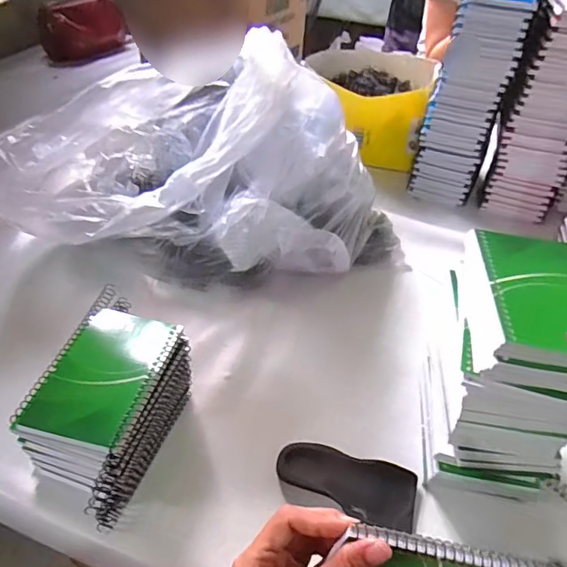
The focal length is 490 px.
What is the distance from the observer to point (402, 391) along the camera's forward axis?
19.72 inches

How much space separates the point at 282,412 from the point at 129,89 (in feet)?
1.401

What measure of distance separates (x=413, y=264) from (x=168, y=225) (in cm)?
32.9

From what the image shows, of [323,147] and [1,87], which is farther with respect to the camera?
[1,87]

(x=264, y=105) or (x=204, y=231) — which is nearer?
(x=264, y=105)

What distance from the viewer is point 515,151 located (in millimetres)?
720

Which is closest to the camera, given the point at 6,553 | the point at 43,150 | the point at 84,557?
the point at 84,557

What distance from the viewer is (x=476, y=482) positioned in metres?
0.401

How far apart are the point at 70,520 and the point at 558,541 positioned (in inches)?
15.82

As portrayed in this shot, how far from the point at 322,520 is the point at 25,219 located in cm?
45.9

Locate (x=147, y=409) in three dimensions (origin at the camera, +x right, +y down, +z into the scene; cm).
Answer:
(-10.8, 10.0, 37.7)

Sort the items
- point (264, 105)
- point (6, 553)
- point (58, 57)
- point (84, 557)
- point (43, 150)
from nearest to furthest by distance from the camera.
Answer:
point (84, 557)
point (264, 105)
point (43, 150)
point (6, 553)
point (58, 57)

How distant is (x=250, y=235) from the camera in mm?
595

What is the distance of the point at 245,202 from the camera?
587mm

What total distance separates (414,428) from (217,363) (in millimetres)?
211

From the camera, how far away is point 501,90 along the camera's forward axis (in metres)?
0.698

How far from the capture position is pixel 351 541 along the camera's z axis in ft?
0.917

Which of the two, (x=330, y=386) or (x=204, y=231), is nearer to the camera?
(x=330, y=386)

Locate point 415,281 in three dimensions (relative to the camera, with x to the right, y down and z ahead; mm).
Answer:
(170, -2, 637)

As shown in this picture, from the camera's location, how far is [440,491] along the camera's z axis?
42.3 cm

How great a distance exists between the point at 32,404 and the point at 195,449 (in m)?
0.147

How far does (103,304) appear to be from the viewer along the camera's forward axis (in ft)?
1.513

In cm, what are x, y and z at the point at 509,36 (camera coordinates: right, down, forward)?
(29.1, -31.7, 66.2)
